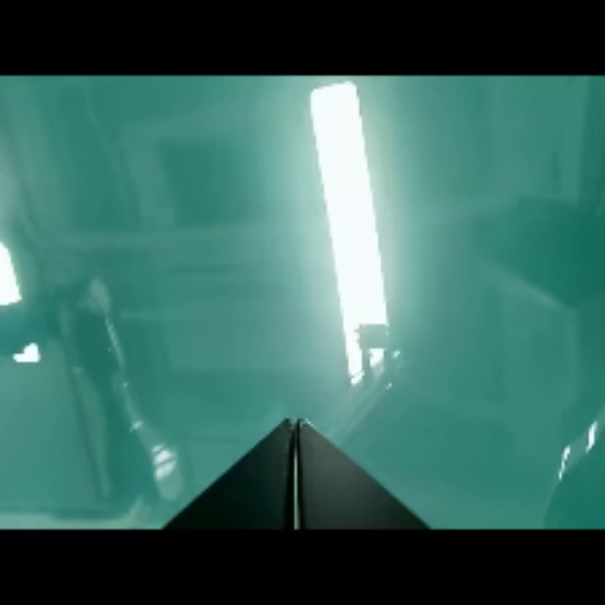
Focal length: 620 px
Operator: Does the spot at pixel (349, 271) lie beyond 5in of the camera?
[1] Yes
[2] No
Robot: [1] Yes
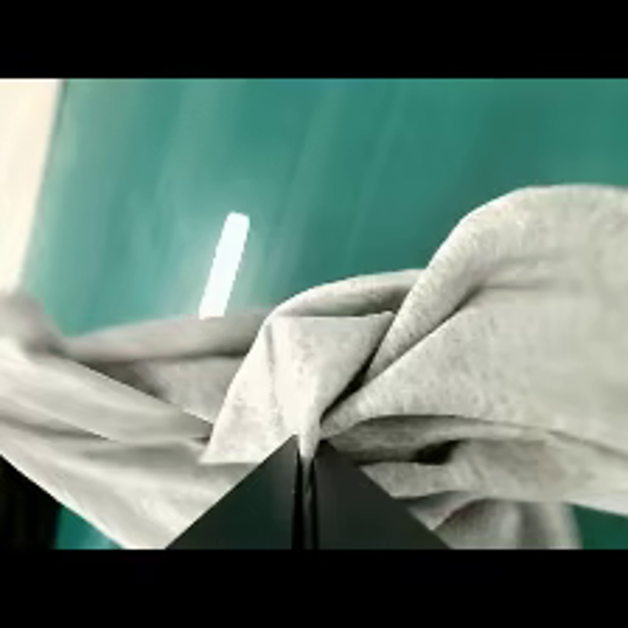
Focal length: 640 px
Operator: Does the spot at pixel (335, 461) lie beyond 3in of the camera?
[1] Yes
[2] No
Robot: [1] Yes
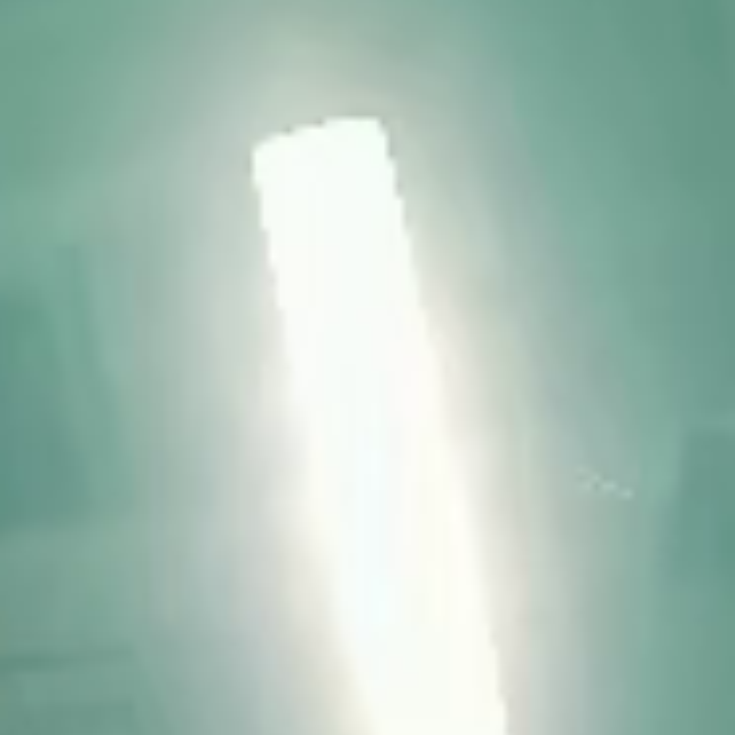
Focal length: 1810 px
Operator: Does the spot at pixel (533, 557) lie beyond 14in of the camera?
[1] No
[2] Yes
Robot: [1] No
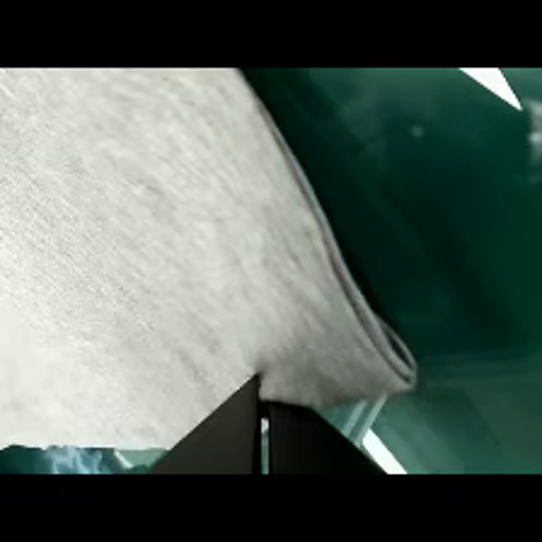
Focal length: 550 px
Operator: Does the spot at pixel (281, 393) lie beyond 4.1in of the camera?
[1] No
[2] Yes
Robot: [2] Yes
